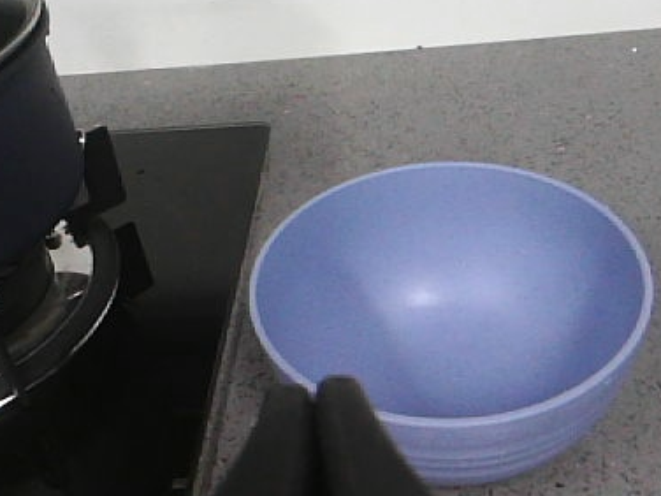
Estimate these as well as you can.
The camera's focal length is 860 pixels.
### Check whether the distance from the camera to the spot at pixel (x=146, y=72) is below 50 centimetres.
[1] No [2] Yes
1

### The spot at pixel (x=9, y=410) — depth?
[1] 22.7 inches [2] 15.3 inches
2

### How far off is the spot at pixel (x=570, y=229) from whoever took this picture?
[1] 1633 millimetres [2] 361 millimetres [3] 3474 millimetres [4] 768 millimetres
2

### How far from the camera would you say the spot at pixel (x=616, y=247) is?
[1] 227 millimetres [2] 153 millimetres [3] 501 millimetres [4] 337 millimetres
4

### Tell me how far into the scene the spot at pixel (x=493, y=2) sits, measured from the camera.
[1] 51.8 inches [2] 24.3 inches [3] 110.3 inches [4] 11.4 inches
2

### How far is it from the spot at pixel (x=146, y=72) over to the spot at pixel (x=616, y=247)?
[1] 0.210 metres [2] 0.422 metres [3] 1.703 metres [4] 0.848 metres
2

